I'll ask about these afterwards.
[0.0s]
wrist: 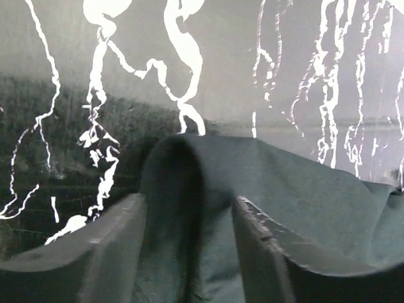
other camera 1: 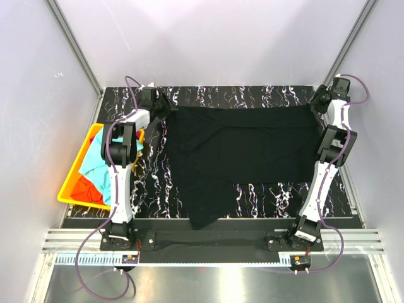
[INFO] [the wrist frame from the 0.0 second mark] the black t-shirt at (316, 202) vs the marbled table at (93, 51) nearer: The marbled table.
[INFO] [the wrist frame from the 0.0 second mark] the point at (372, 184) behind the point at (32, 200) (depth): 14.0 centimeters.
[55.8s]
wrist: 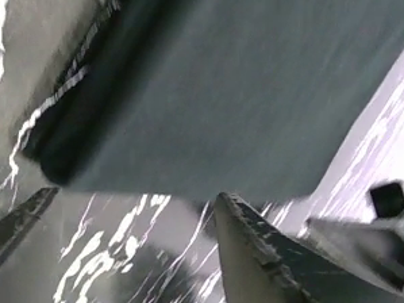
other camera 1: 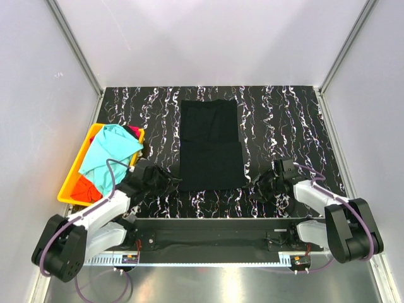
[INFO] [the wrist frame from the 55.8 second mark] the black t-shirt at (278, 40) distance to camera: 23.4 centimeters.
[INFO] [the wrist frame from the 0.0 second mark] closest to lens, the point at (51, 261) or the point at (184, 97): The point at (51, 261).
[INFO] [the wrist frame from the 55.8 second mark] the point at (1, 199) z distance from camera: 16.5 centimeters.
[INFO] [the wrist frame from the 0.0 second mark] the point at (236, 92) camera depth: 18.8 centimeters.
